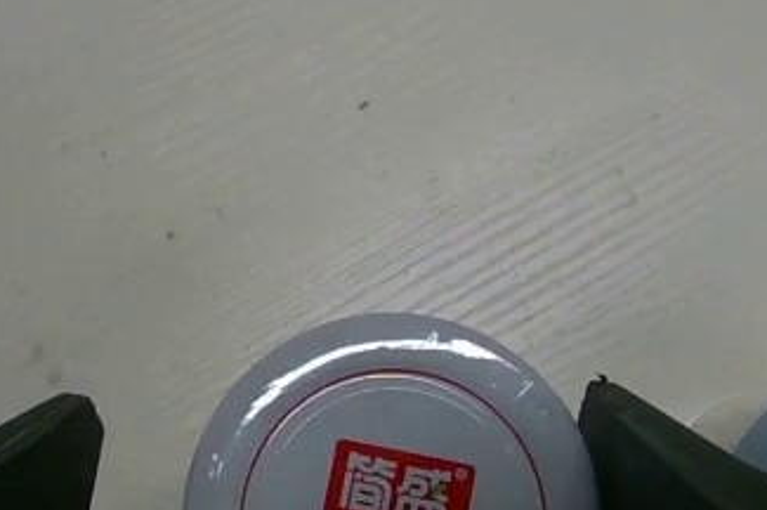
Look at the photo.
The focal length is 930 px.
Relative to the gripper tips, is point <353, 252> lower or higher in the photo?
Higher.
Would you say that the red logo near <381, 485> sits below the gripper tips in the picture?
Yes.
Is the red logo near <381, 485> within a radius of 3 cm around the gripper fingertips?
Yes.
